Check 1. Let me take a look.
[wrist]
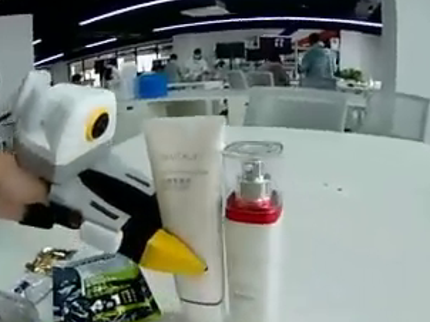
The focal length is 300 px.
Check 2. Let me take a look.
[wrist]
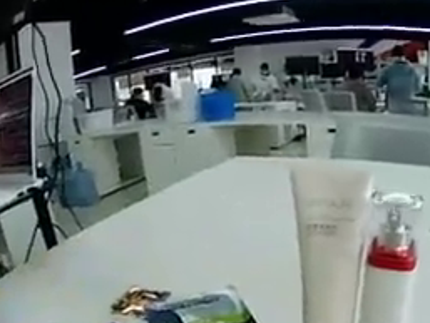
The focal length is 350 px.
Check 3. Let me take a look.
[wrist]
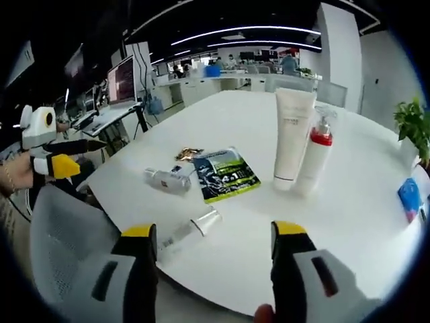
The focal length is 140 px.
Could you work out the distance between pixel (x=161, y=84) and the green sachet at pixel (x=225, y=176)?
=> roughly 368.6 cm
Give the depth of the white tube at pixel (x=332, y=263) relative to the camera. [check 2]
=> Its depth is about 24.3 cm.
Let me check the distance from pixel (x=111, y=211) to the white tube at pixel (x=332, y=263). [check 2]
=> About 329.5 cm apart.
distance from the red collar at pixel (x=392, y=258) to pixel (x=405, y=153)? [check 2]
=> 106.9 cm
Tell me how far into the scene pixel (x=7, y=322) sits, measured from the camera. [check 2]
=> Depth: 40.6 cm.
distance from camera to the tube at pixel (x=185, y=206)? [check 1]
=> That's 21.3 cm.
